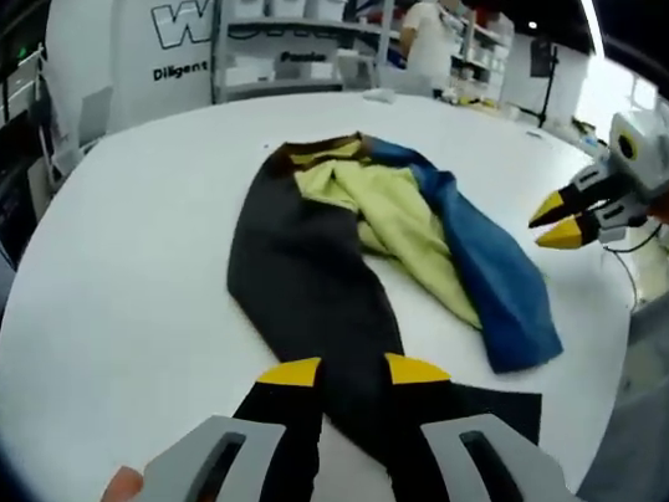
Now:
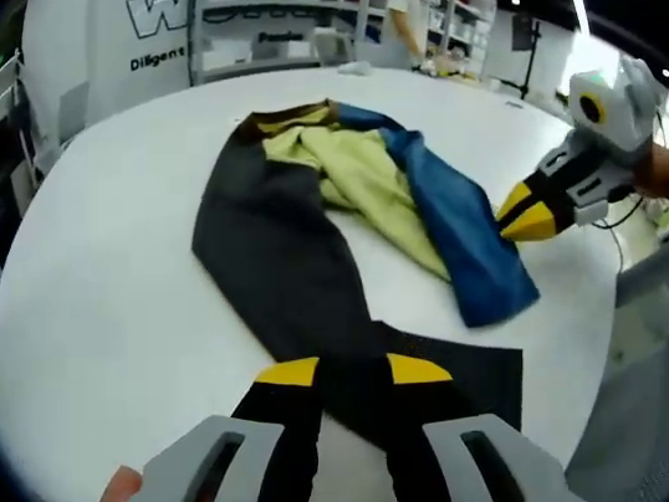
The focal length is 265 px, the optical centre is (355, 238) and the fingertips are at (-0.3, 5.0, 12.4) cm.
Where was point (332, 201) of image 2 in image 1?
[369, 246]
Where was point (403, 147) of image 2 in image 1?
[436, 188]
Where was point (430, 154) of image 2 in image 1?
[464, 200]
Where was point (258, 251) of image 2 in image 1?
[296, 295]
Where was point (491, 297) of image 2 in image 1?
[518, 346]
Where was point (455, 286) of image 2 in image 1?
[485, 334]
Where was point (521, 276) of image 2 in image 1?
[548, 327]
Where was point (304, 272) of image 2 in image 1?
[343, 319]
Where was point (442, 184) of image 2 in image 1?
[476, 231]
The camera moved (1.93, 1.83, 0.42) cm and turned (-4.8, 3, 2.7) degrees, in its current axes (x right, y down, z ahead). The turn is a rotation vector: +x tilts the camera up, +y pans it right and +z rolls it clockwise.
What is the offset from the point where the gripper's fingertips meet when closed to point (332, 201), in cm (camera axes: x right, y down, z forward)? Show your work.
In image 1: (369, 246)
Lens distortion: small
Corrected for the turn = (369, 246) rotated by (4.8, -3, -2.7) degrees = (355, 223)
Disparity in x = 355 - 332 = 23 px
Pixels from centre = 355 - 355 = 0 px
Depth = (focal length · move right - pixels from centre · move ahead) / disparity = (265 · 1.93 - 0 · 0.42) / 23 = (511.45 - 0) / 23 = 511.45 / 23 = 22.2 cm
Right of the camera = (x - centre x) · depth / focal length = (332 - 355) · 22.2 / 265 = -1.9 cm
Down from the camera = (y - centre y) · depth / focal length = (201 - 238) · 22.2 / 265 = -3.1 cm
From the fingertips = (right, down, depth) - fingertips = (-1.9, -3.1, 22.2) - (-0.3, 5.0, 12.4) = (-1.6, -8.1, 9.8) cm
Would closing now pinch that exact spot? no
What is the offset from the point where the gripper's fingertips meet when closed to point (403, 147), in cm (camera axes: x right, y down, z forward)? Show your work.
In image 1: (436, 188)
Lens distortion: small
Corrected for the turn = (436, 188) rotated by (4.8, -3, -2.7) degrees = (420, 162)
Disparity in x = 420 - 403 = 17 px
Pixels from centre = 420 - 355 = 65 px
Depth = (focal length · move right - pixels from centre · move ahead) / disparity = (265 · 1.93 - 65 · 0.42) / 17 = (511.45 - 27.3) / 17 = 484.15 / 17 = 28.5 cm
Right of the camera ≈ 5.5 cm
Down from the camera ≈ -10.3 cm
From the fingertips = (right, down, depth) - fingertips = (5.5, -10.3, 28.5) - (-0.3, 5.0, 12.4) = (5.8, -15.3, 16.1) cm
Would closing now pinch that exact spot? no
